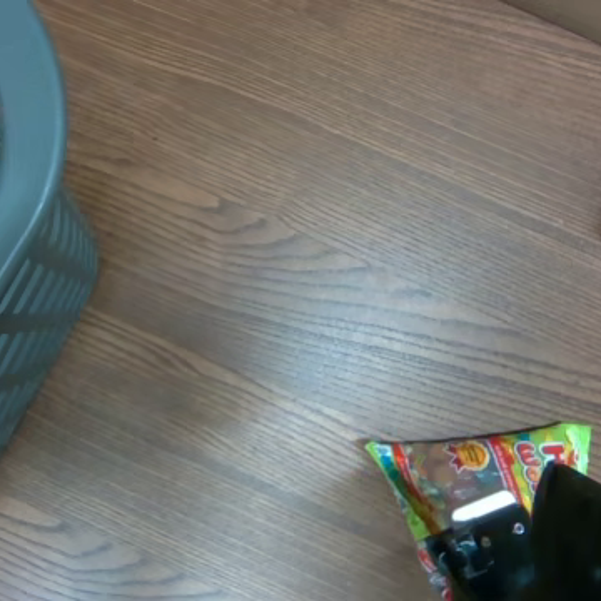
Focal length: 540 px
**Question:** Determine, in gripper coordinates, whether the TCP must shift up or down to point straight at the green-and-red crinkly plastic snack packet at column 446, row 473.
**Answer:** Down.

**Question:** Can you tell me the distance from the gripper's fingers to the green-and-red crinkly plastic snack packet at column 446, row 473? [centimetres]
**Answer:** 38.0 cm.

